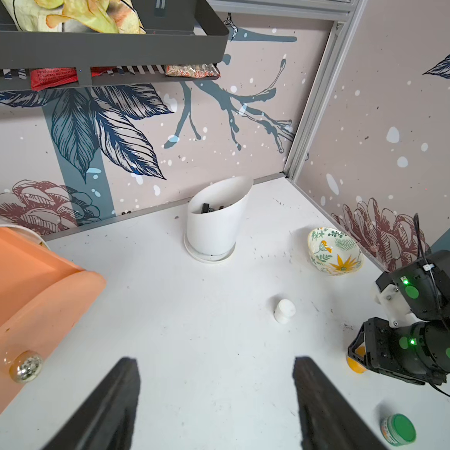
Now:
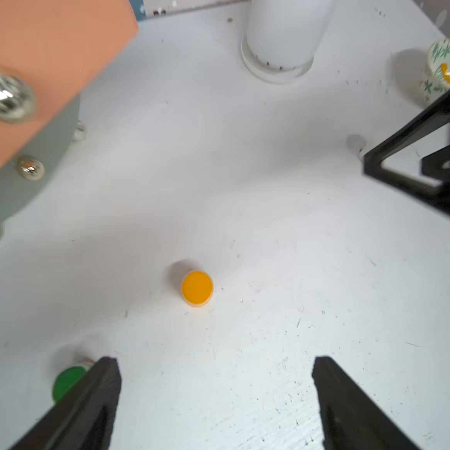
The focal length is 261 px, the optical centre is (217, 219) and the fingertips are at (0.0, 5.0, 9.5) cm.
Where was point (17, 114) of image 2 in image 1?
[30, 378]
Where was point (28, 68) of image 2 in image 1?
[41, 342]
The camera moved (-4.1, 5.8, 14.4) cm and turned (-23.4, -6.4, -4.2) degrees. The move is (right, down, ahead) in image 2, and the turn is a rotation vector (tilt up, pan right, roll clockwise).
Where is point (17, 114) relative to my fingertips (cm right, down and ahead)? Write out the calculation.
Match in image 1: (30, 378)
Lens distortion: small, but non-square pixels can throw off triangulation
Estimated depth ≈ 12.0 cm
Right of the camera ≈ -9.2 cm
Down from the camera ≈ -4.5 cm
From the fingertips = (right, down, depth) − fingertips = (-9.2, -4.5, 12.0) − (0.0, 5.0, 9.5) = (-9.2, -9.5, 2.5) cm
Between the fingers? no
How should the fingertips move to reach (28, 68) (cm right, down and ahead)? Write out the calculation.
Match in image 1: (41, 342)
Lens distortion: small, but non-square pixels can throw off triangulation
Estimated depth ≈ 13.0 cm
Right of the camera ≈ -9.5 cm
Down from the camera ≈ -7.1 cm
From the fingertips = (right, down, depth) − fingertips = (-9.5, -7.1, 13.0) − (0.0, 5.0, 9.5) = (-9.5, -12.1, 3.5) cm
Between the fingers? no
